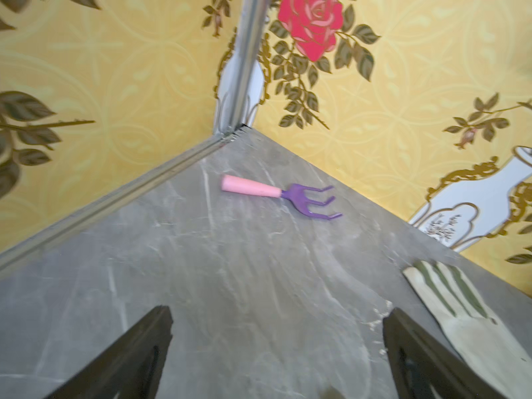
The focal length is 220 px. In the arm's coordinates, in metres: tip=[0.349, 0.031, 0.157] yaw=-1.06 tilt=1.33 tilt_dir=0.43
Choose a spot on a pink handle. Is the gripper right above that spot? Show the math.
Pink handle: pixel (274, 192)
Where the gripper would land: (217, 394)
Error right in the picture ≈ 0.050 m
Error up in the picture ≈ 0.251 m
Picture right, in the arm's axes = (cos(yaw), sin(yaw)) = (cos(-1.06), sin(-1.06)) = (0.489, -0.872)
Picture up, in the arm's axes = (-sin(yaw), cos(yaw)) = (0.872, 0.489)
Move = error right × picture right + error up × picture up = 0.050 × (0.489, -0.872) + 0.251 × (0.872, 0.489) = (0.243, 0.079) m
Goal = tip + move = (0.349, 0.031) + (0.243, 0.079) = (0.592, 0.110) m
Length of the move = √(0.243² + 0.079²) = 0.256 m
Lined up (within 0.02 m)? 0.256 ≥ 0.02, so no
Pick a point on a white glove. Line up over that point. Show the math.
White glove: pixel (453, 311)
Where the gripper would land: (217, 394)
Error right in the picture ≈ 0.333 m
Error up in the picture ≈ 0.102 m
Picture right, in the arm's axes = (cos(yaw), sin(yaw)) = (cos(-1.06), sin(-1.06)) = (0.489, -0.872)
Picture up, in the arm's axes = (-sin(yaw), cos(yaw)) = (0.872, 0.489)
Move = error right × picture right + error up × picture up = 0.333 × (0.489, -0.872) + 0.102 × (0.872, 0.489) = (0.252, -0.240) m
Goal = tip + move = (0.349, 0.031) + (0.252, -0.240) = (0.601, -0.209) m
Length of the move = √(0.252² + (-0.240)²) = 0.348 m
Lined up already (within 0.02 m)? 0.348 ≥ 0.02, so no
